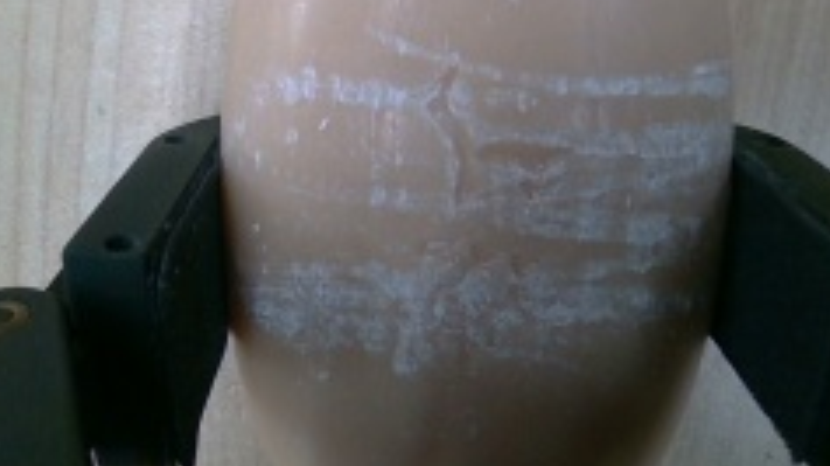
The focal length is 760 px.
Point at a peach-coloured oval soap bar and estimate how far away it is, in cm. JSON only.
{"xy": [474, 110], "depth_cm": 6.8}
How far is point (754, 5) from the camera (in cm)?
9.9
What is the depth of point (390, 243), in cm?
7.1
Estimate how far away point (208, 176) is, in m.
0.080
